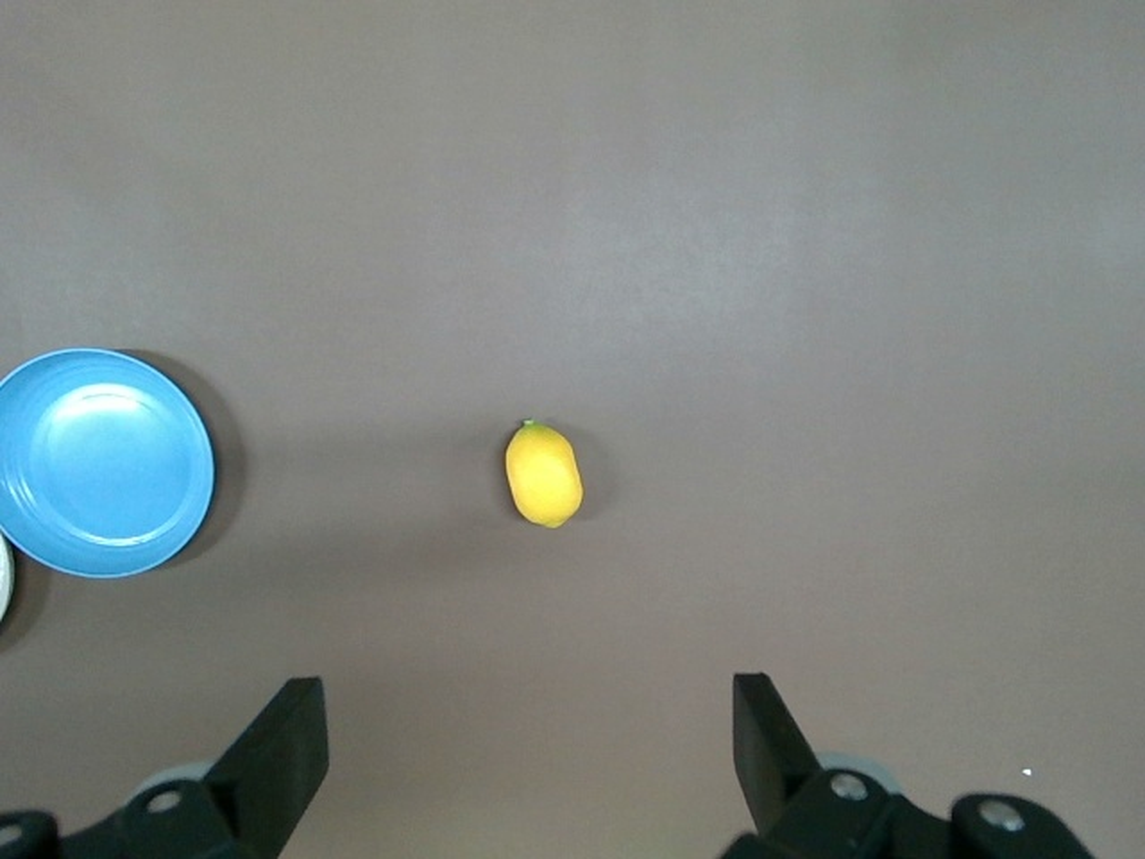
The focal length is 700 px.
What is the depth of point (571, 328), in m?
0.60
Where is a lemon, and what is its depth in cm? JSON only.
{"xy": [542, 473], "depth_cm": 56.0}
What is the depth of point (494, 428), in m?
0.62
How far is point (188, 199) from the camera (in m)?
0.58
